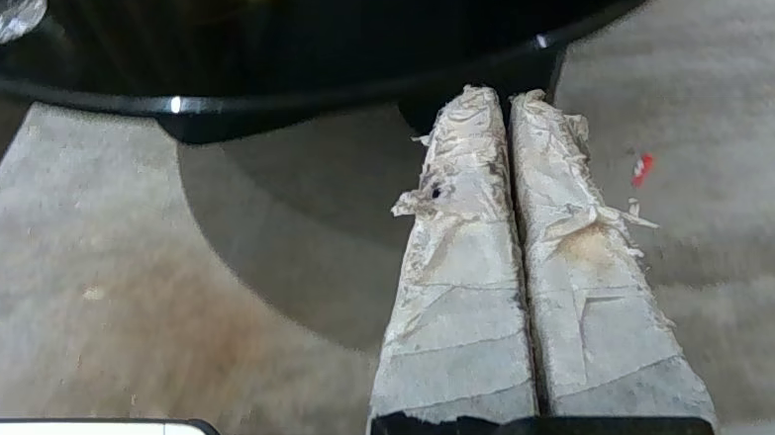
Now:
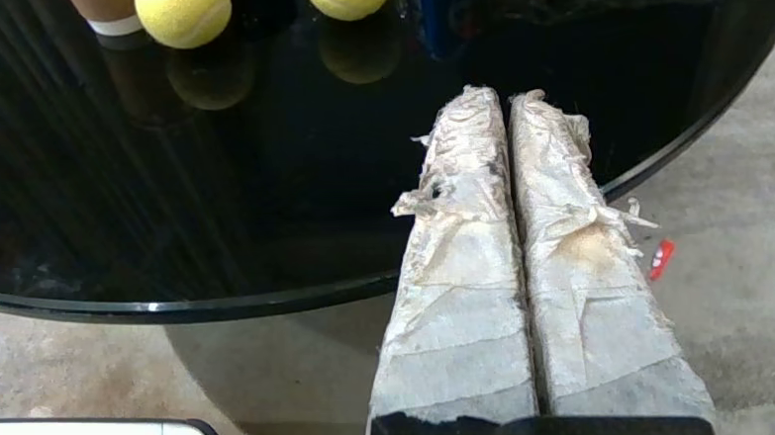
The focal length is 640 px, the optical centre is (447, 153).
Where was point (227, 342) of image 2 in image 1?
[255, 238]
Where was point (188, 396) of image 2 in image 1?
[223, 280]
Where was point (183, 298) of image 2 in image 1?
[247, 99]
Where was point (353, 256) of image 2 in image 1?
[378, 72]
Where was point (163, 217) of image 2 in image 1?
[227, 51]
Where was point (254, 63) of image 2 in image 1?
out of view
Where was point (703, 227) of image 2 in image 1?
[680, 144]
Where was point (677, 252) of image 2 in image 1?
[656, 164]
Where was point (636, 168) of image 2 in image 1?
[600, 15]
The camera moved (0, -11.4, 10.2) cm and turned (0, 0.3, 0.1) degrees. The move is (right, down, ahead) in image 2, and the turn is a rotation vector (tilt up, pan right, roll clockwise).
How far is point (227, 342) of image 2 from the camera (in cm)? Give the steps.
In image 1: (255, 238)
Lens distortion: small
Corrected for the turn = (255, 238) rotated by (0, -0.3, -0.1) degrees = (251, 238)
Disparity in y = 238 − 342 = -104 px
Pixels from centre = 238 − 153 = 85 px
Depth = (focal length × move down − pixels from centre × move ahead) ÷ disparity = (640 × (-11.4) − 85 × 10.2) ÷ (-104) = (-7296 − 867) ÷ (-104) = -8163 ÷ (-104) = 78.5 cm
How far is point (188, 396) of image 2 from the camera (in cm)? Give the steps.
In image 1: (223, 280)
Lens distortion: small
Corrected for the turn = (223, 280) rotated by (0, -0.3, -0.1) degrees = (219, 281)
Disparity in y = 281 − 396 = -115 px
Pixels from centre = 281 − 153 = 128 px
Depth = (focal length × move down − pixels from centre × move ahead) ÷ disparity = (640 × (-11.4) − 128 × 10.2) ÷ (-115) = (-7296 − 1305.6) ÷ (-115) = -8601.6 ÷ (-115) = 74.8 cm
